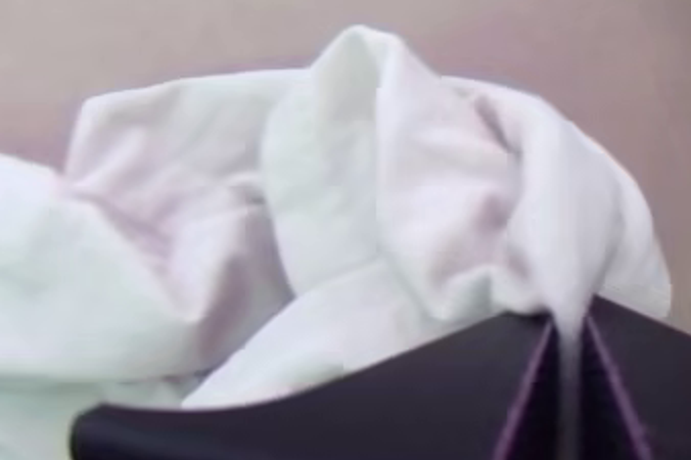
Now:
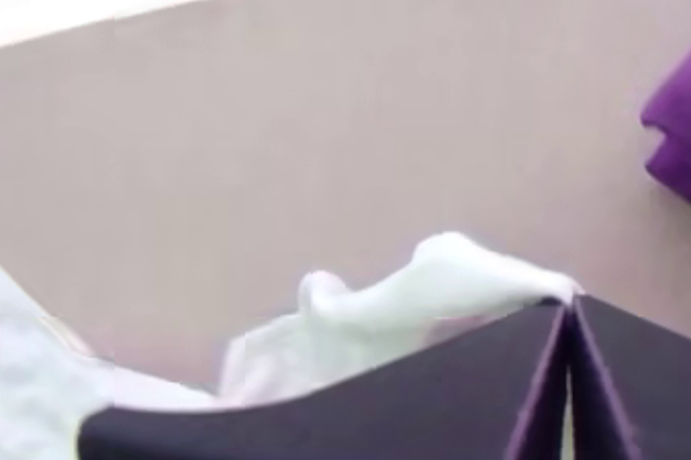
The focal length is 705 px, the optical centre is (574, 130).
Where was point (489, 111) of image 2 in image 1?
out of view
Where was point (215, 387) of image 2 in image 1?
[63, 161]
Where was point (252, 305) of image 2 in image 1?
[113, 41]
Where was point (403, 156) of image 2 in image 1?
out of view
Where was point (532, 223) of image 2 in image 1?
out of view
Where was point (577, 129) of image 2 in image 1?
out of view
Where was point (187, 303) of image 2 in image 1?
[31, 46]
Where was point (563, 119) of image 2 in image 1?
out of view
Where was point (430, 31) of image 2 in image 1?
out of view
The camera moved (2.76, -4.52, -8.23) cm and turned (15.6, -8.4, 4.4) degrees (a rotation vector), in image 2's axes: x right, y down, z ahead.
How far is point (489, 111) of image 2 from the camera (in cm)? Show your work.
Same point in image 1: out of view, so can't triangulate
Depth: about 34.1 cm
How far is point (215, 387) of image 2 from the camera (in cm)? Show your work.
Same point in image 1: (63, 161)
Lens distortion: too large to triangulate
Depth: about 28.7 cm
